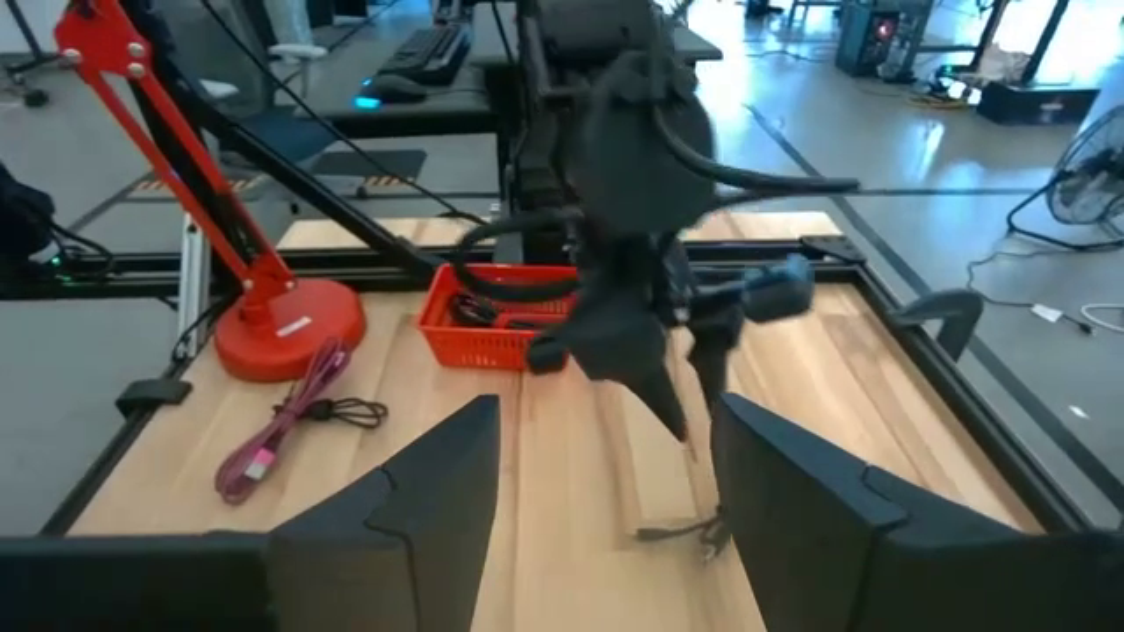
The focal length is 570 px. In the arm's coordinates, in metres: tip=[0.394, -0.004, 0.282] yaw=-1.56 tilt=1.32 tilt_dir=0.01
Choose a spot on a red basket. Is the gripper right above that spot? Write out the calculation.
Red basket: at (478, 348)
Spot straight below the gripper: below the image
Error right in the image ≈ -0.086 m
Error up in the image ≈ 0.340 m
Image right, in the arm's axes = (cos(yaw), sin(yaw)) = (cos(-1.56), sin(-1.56)) = (0.011, -1.000)
Image up, in the arm's axes = (-sin(yaw), cos(yaw)) = (1.000, 0.011)
Move = error right × image right + error up × image up = -0.086 × (0.011, -1.000) + 0.340 × (1.000, 0.011) = (0.339, 0.090) m
New position = tip + move = (0.394, -0.004) + (0.339, 0.090) = (0.733, 0.086) m
Length of the move = √(0.339² + 0.090²) = 0.351 m
Lined up (within 0.02 m)? 0.351 ≥ 0.02, so no
